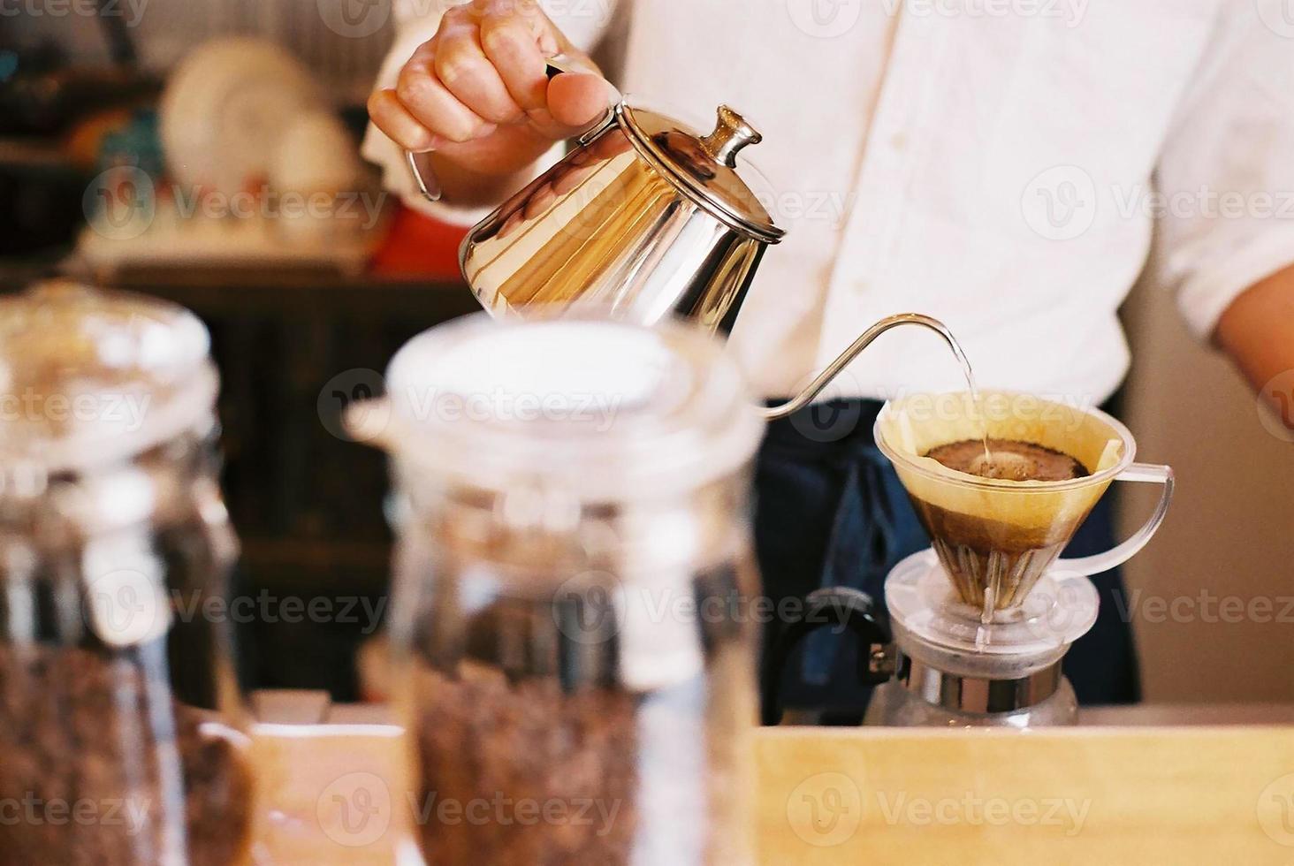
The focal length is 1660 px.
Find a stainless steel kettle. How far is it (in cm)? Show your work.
Position in the image: (641, 231)
Edge pixels: (423, 193), (951, 337)
Size in pixels = √((951 − 423)² + (337 − 193)²) = 547 px
Physical size ≈ 25.0 cm
Distance = focal length × physical size / size in pixels = 1660 × 25.0 / 547 = 75.9 cm
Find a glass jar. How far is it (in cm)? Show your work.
Position in the image: (572, 592)
Edge pixels: (557, 323), (591, 860)
Size in pixels = √((591 − 557)² + (860 − 323)²) = 538 px
Physical size ≈ 17.3 cm
Distance = focal length × physical size / size in pixels = 1660 × 17.3 / 538 = 53.4 cm
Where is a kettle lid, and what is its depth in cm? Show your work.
Position in the image: (707, 164)
Edge pixels: (627, 101), (784, 231)
Size in pixels = √((784 − 627)² + (231 − 101)²) = 204 px
Physical size ≈ 9.3 cm
Distance = focal length × physical size / size in pixels = 1660 × 9.3 / 204 = 75.7 cm
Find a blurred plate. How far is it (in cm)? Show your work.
Position in the image: (232, 111)
Edge pixels: (171, 175), (287, 53)
Size in pixels = √((287 − 171)² + (175 − 53)²) = 168 px
Physical size ≈ 17.2 cm
Distance = focal length × physical size / size in pixels = 1660 × 17.2 / 168 = 170.0 cm
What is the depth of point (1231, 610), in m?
1.369
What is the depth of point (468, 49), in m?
0.803
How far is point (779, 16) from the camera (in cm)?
101.3
